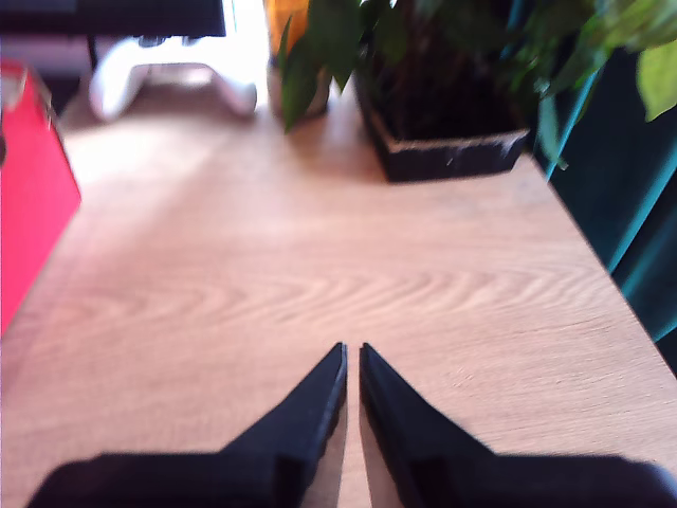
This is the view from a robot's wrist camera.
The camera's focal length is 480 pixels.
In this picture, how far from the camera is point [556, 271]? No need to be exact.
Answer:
35 cm
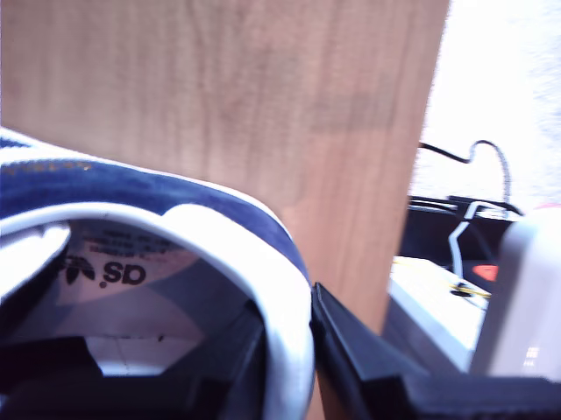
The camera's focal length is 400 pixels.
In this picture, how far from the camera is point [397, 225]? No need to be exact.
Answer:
20 cm
